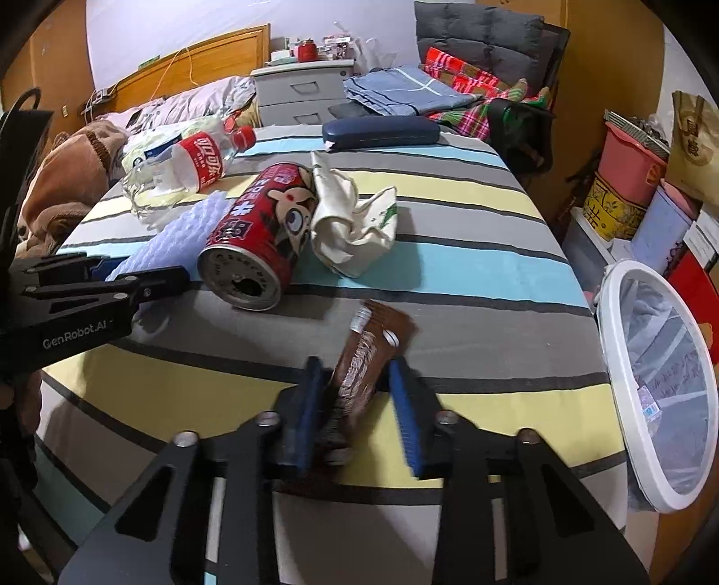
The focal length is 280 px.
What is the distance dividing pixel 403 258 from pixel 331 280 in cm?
4.8

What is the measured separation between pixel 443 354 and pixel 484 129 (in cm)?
54.4

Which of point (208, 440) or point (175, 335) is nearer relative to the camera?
point (208, 440)

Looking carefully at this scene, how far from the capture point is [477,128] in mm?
452

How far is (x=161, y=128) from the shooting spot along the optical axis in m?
0.252

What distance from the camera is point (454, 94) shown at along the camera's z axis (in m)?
0.535

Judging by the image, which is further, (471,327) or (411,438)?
(471,327)

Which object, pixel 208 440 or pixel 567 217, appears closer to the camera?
pixel 208 440

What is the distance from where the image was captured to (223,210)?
0.166 metres

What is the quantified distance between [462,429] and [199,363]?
4.95 inches

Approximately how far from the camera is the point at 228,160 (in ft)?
0.863

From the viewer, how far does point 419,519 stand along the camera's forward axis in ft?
0.267

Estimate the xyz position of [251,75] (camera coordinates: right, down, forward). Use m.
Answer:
(-0.385, -0.849, 0.749)

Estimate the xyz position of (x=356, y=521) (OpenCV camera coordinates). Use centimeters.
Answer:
(0.1, 8.8, 8.3)

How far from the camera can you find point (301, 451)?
67 millimetres

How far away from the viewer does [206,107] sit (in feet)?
2.605

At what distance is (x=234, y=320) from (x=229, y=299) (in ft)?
0.041

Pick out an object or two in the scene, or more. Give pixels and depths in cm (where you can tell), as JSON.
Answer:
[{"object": "brown coffee sachet", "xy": [366, 360], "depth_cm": 12.0}, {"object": "crumpled cloth bag", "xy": [354, 224], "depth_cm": 12.9}, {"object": "white-rimmed bin", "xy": [629, 405]}]
